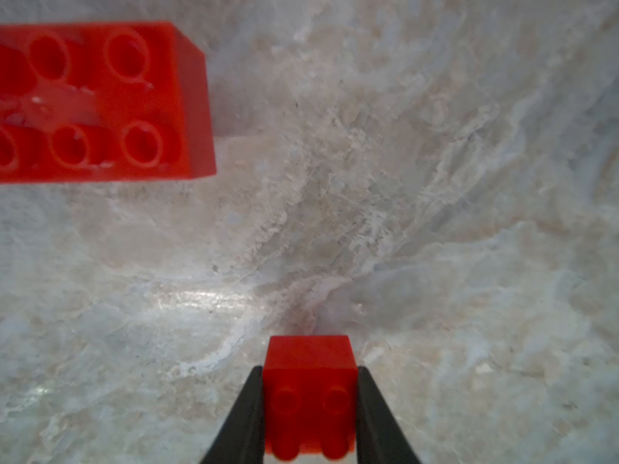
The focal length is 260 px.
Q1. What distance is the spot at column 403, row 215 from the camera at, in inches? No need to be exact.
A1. 4 in

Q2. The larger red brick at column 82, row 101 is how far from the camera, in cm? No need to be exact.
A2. 6 cm

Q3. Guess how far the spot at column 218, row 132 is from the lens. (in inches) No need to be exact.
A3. 4 in

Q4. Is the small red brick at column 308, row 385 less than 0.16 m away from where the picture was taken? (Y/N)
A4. Y

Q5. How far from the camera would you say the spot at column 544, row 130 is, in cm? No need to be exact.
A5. 10 cm

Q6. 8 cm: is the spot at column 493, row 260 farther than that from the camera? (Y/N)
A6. Y

